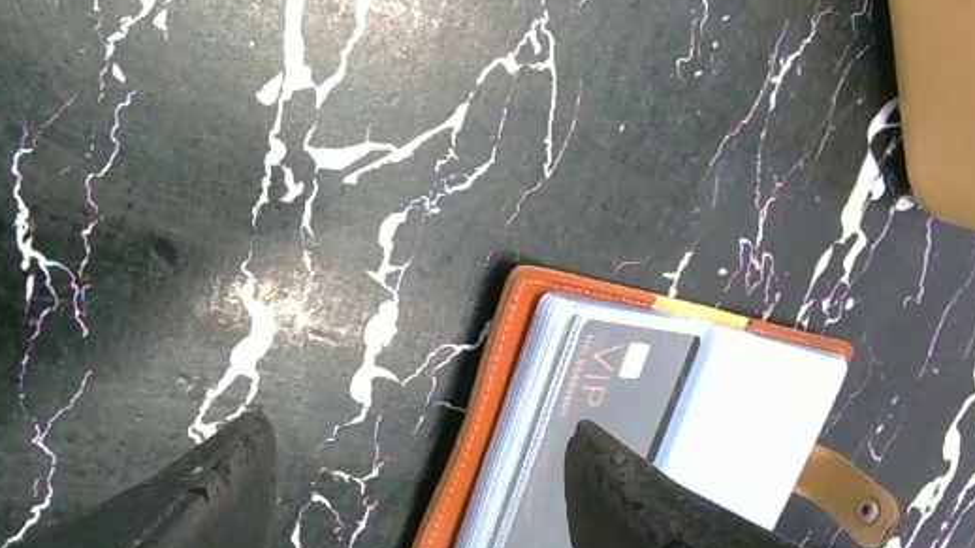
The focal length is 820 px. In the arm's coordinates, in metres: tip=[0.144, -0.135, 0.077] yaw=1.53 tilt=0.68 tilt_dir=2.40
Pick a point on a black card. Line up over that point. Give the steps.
Black card: pixel (623, 377)
Spot straight below the gripper: (298, 326)
Gap right in the picture ~ 0.094 m
Gap up in the picture ~ -0.026 m
Picture right, in the arm's axes = (cos(yaw), sin(yaw)) = (cos(1.53), sin(1.53)) = (0.041, 0.999)
Picture up, in the arm's axes = (-sin(yaw), cos(yaw)) = (-0.999, 0.041)
Move = gap right * picture right + gap up * picture up = 0.094 * (0.041, 0.999) + (-0.026) * (-0.999, 0.041) = (0.030, 0.093) m
New position = tip + move = (0.144, -0.135) + (0.030, 0.093) = (0.174, -0.042) m
Length of the move = sqrt(0.030**2 + 0.093**2) = 0.098 m
Lined up before moving (within 0.02 m)? 0.098 >= 0.02, so no
